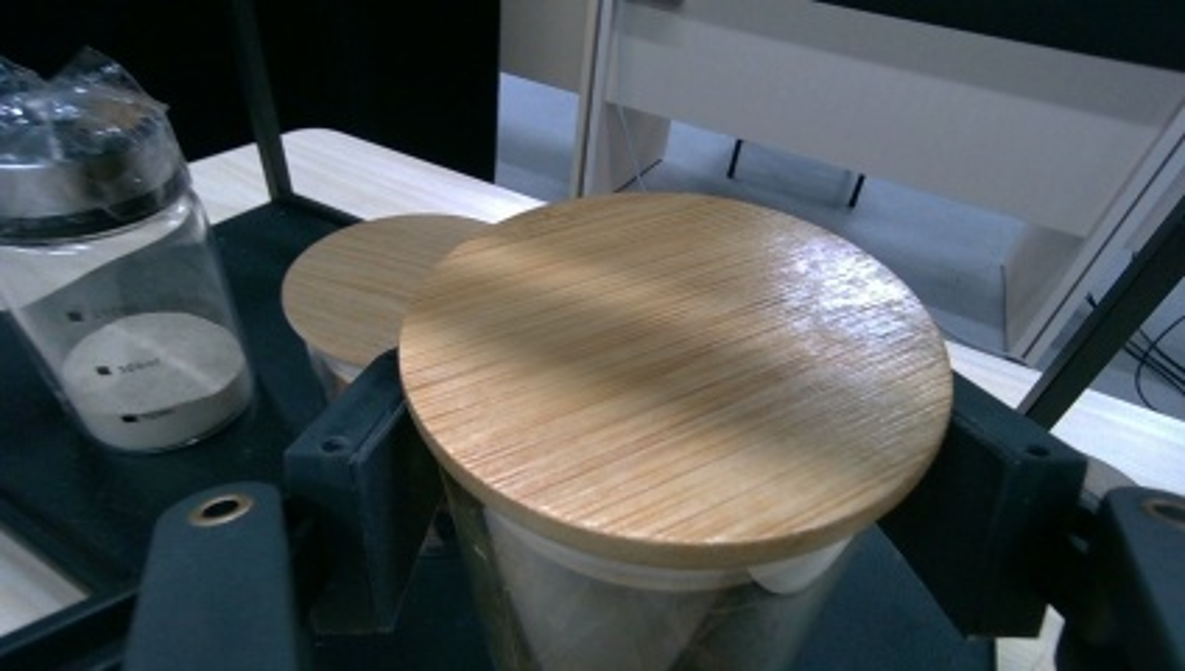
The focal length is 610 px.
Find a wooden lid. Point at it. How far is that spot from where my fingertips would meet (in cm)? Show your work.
Where the fingertips would meet: at (639, 371), depth ≈ 11.2 cm
Wooden lid: at (677, 367), depth ≈ 6.2 cm
Ahead = object depth - fingertip depth = 6.2 - 11.2 = -5.0 cm
Right of the fingertips ≈ 0.0 cm
Down from the fingertips ≈ -0.3 cm
Total distance = √(ahead² + right² + down²) = √((-5.0)² + 0.0² + (-0.3)²) = 5.0 cm
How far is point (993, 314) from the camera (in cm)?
163.3
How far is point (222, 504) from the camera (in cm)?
6.0
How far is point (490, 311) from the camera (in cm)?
6.8
